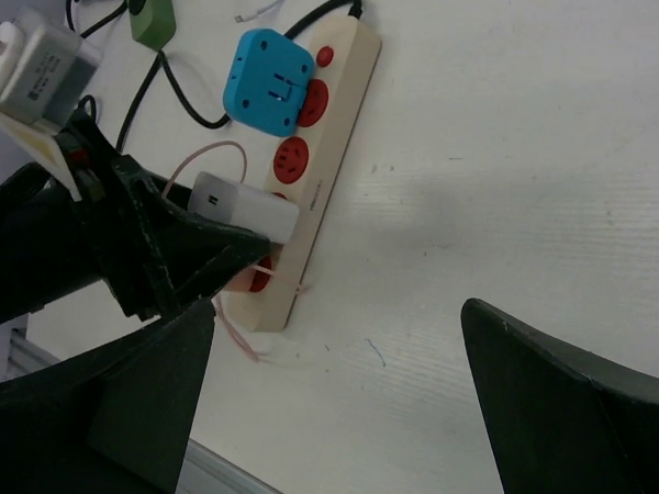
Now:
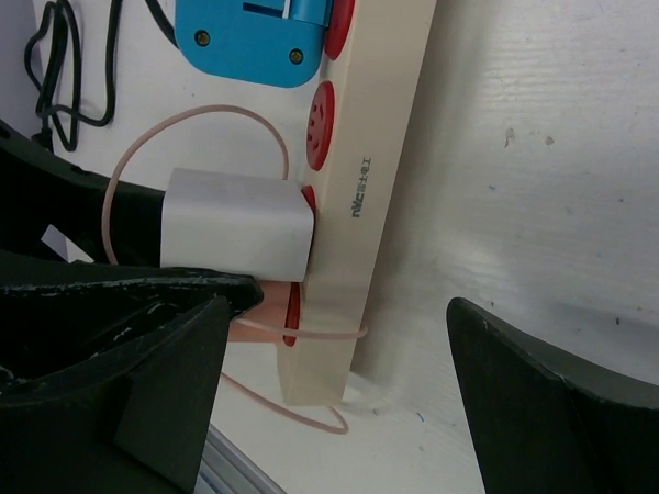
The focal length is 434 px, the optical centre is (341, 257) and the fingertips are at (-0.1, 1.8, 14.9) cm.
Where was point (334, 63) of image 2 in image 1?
[305, 128]
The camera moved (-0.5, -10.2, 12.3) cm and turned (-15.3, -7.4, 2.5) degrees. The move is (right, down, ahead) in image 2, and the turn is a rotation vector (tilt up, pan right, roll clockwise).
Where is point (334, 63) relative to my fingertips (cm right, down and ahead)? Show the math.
Same point in image 1: (305, 128)
Lens distortion: small
Corrected for the turn = (305, 128) rotated by (15.3, 7.4, -2.5) degrees = (351, -11)
Parallax in y = -11 - 63 = -74 px
Pixels from centre = -11 - 257 = -268 px
Depth = (focal length × move down - pixels from centre × move ahead) / parallax = (434 × (-10.2) - (-268) × 12.3) / (-74) = (-4426.8 - (-3296.4)) / (-74) = -1130.4 / (-74) = 15.3 cm
Right of the camera = (x - centre x) × depth / focal length = (334 - 341) × 15.3 / 434 = -0.2 cm
Down from the camera = (y - centre y) × depth / focal length = (63 - 257) × 15.3 / 434 = -6.8 cm
Offset = (right, down, depth) - fingertips = (-0.2, -6.8, 15.3) - (-0.1, 1.8, 14.9) = (-0.1, -8.6, 0.4) cm
Is that point where the fingertips would close? no
